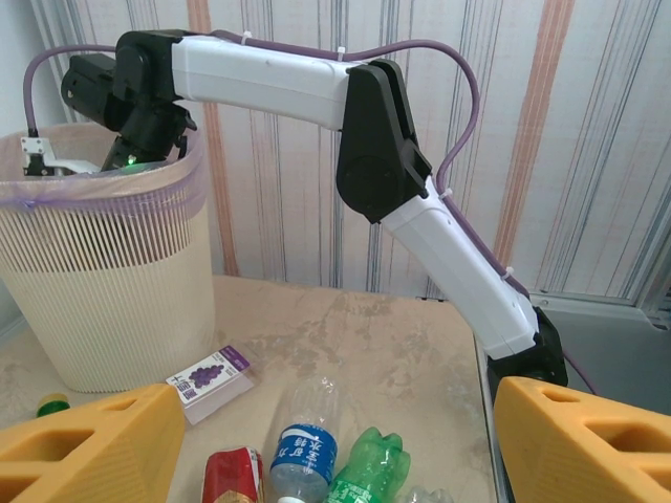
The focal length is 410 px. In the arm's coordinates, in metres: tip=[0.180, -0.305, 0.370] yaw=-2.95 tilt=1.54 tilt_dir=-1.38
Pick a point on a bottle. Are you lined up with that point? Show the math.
Bottle: at (301, 468)
Going straight down, the gripper lands: below the picture
Gap right in the picture: about -0.032 m
Gap up in the picture: about 0.177 m
Picture right, in the arm's axes = (cos(yaw), sin(yaw)) = (cos(-2.95), sin(-2.95)) = (-0.982, -0.190)
Picture up, in the arm's axes = (-sin(yaw), cos(yaw)) = (0.190, -0.982)
Move = gap right * picture right + gap up * picture up = -0.032 * (-0.982, -0.190) + 0.177 * (0.190, -0.982) = (0.065, -0.168) m
Goal = tip + move = (0.180, -0.305) + (0.065, -0.168) = (0.245, -0.473) m
Distance to move = sqrt(0.065^2 + (-0.168)^2) = 0.180 m
Lined up (within 0.02 m)? 0.180 >= 0.02, so no
